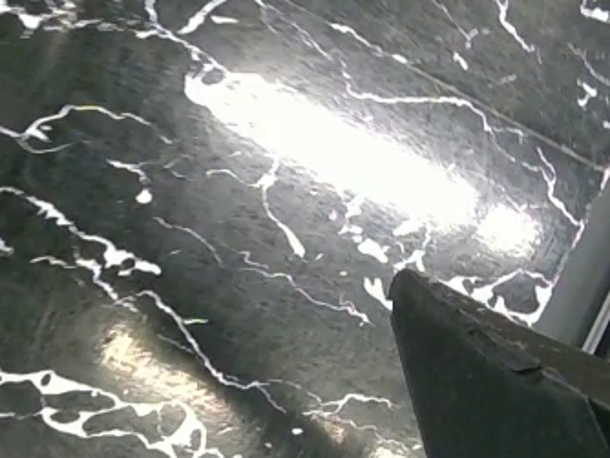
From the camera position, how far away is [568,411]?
0.090 metres

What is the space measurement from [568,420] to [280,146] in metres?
0.259

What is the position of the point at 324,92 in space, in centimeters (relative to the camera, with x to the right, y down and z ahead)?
(0.8, -6.5, 34.0)

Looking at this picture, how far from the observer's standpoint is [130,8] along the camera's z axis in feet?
1.047

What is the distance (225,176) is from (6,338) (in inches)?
5.03

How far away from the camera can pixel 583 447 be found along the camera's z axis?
0.087 m

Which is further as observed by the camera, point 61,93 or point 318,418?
point 318,418

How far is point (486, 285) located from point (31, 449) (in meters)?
0.231

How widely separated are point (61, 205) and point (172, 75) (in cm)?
8.0

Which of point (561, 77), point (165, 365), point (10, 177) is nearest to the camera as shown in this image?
point (10, 177)

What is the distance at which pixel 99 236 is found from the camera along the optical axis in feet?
1.063

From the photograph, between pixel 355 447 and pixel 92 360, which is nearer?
pixel 92 360

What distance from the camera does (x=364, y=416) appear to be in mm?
355

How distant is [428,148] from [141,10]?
0.151 m

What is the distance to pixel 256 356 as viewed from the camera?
34.3cm

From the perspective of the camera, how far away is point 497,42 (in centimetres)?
35.4

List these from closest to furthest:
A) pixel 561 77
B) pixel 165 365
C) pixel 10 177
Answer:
pixel 10 177 → pixel 165 365 → pixel 561 77

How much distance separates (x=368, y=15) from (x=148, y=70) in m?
0.107

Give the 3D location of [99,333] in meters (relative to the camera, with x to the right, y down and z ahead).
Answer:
(-0.096, 0.049, 0.327)

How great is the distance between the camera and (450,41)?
0.349m

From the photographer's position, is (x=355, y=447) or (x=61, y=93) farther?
(x=355, y=447)

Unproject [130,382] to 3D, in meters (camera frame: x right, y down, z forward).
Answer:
(-0.082, 0.072, 0.332)

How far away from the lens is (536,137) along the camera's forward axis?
0.361m
